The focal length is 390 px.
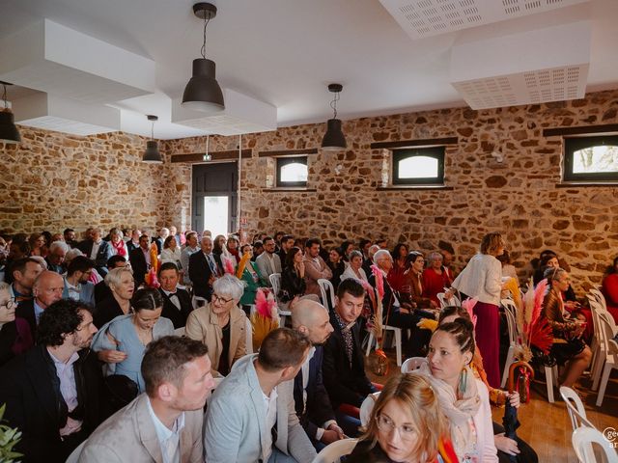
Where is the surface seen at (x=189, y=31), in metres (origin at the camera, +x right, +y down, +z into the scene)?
(-1.11, -1.87, 3.66)

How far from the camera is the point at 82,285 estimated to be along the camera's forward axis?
377cm

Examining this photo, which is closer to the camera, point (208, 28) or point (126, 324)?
point (126, 324)

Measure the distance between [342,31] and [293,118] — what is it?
3600 mm

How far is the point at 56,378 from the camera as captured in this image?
1821mm

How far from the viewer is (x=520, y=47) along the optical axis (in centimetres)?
346

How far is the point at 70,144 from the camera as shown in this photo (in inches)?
316

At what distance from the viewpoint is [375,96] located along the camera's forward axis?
573 centimetres

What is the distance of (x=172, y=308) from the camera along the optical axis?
3.31 meters

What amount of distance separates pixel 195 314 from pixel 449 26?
268cm

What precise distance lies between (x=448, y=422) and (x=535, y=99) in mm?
3781

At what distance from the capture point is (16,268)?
3.03 meters

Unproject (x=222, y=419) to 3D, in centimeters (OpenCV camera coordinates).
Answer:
(-35, 76, 159)

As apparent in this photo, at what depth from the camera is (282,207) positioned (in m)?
8.11

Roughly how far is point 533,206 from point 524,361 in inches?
124

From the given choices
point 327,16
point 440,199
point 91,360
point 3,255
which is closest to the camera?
point 91,360

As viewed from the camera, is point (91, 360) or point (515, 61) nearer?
point (91, 360)

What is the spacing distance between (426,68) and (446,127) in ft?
6.28

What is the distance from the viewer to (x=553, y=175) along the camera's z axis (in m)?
5.48

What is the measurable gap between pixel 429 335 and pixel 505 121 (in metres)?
3.75

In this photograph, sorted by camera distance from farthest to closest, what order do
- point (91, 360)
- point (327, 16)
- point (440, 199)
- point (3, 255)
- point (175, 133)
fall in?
1. point (175, 133)
2. point (440, 199)
3. point (3, 255)
4. point (327, 16)
5. point (91, 360)

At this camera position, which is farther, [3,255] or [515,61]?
[3,255]

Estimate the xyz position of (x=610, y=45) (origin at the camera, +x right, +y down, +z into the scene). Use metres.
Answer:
(2.98, -1.83, 3.87)
